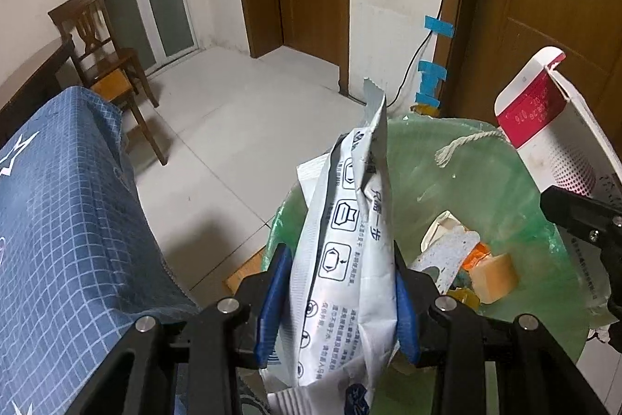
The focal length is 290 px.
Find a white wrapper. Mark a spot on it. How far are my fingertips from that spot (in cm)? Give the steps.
Where the fingertips would meet: pixel (336, 260), depth ≈ 13.1 cm
White wrapper: pixel (335, 343), depth ≈ 8.2 cm
Forward = object depth - fingertip depth = 8.2 - 13.1 = -4.9 cm
Right of the fingertips ≈ 0.0 cm
Down from the fingertips ≈ 1.6 cm
Total distance = sqrt(forward^2 + right^2 + down^2) = sqrt((-4.9)^2 + 0.0^2 + 1.6^2) = 5.2 cm
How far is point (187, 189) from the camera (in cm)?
118.6
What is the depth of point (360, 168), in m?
0.10
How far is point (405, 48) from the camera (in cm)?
113.4
